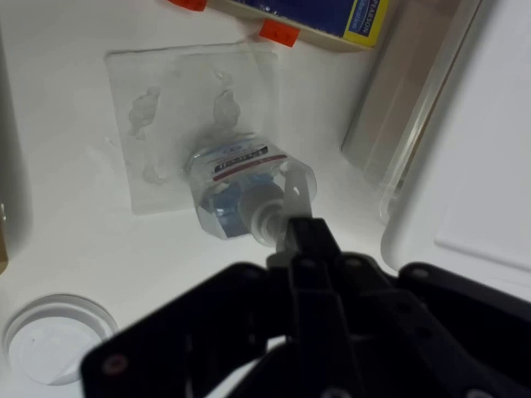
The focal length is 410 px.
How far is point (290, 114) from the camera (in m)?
0.328
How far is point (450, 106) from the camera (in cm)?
22.2
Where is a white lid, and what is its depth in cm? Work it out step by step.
Location: (62, 325)
Opposite edges: (26, 374), (84, 299)
Span in pixels = √((84 − 26)² + (374 − 299)²) = 95 px
Real span ≈ 8.0 cm
Depth = focal length × real span / span in pixels = 410 × 8.0 / 95 = 34.5 cm
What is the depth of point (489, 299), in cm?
10.7
